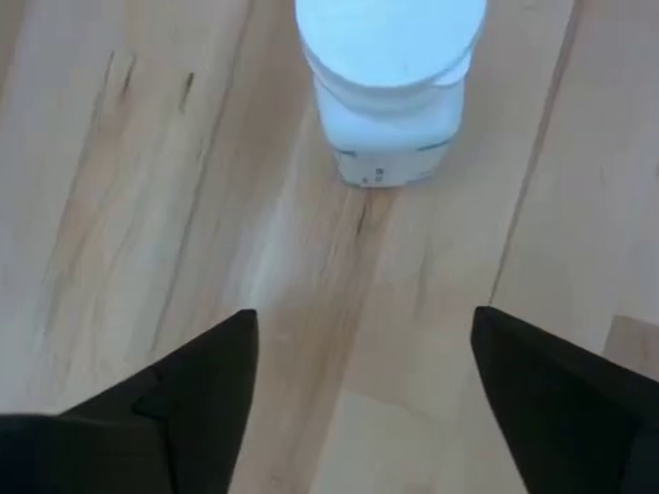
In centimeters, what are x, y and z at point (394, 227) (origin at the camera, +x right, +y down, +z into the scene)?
(2.5, -0.7, 16.9)

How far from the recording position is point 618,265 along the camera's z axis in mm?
160

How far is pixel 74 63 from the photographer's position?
18.6 cm

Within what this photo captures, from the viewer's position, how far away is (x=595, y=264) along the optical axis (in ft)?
0.53

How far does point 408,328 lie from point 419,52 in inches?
4.21

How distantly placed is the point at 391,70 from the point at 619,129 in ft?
0.40

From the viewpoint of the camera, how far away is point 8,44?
0.623ft

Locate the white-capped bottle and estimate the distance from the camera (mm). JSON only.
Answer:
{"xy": [391, 76], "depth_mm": 86}

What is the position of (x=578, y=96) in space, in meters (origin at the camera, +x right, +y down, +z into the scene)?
(0.092, -0.056, 0.165)

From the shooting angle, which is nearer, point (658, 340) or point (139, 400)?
point (139, 400)

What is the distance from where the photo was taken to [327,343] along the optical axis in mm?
170

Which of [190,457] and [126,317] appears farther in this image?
[126,317]

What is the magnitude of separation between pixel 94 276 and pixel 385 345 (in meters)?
0.12

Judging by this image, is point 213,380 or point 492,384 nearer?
point 213,380

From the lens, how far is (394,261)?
0.17 m

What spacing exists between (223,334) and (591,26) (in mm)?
173

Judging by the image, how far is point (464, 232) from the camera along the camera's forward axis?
0.546ft

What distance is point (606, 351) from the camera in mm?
159
